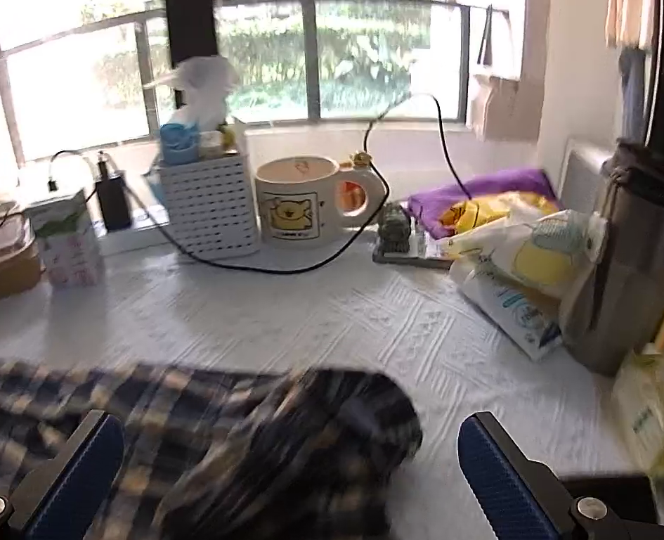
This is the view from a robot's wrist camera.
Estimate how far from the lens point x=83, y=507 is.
I'd say 73 mm.

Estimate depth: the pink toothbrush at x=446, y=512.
This photo doesn't show any pink toothbrush.

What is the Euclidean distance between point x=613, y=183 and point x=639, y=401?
I'd say 147 mm.

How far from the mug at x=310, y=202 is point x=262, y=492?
It comes to 332 mm.

